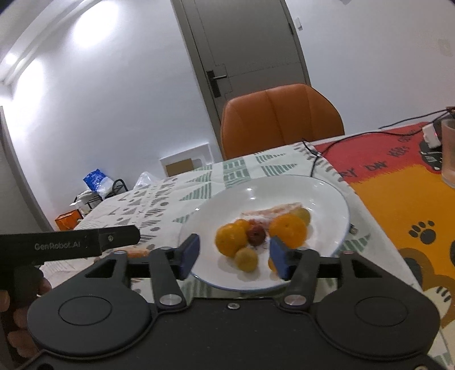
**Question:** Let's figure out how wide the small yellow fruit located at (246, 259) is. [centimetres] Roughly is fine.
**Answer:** 3 cm

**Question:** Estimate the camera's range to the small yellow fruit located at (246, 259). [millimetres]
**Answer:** 215 mm

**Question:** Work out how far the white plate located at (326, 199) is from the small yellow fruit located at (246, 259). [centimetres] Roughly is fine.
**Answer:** 12 cm

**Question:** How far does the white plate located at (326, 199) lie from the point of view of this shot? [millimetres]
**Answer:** 249 mm

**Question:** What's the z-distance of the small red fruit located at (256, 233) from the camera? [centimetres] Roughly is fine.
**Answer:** 24 cm

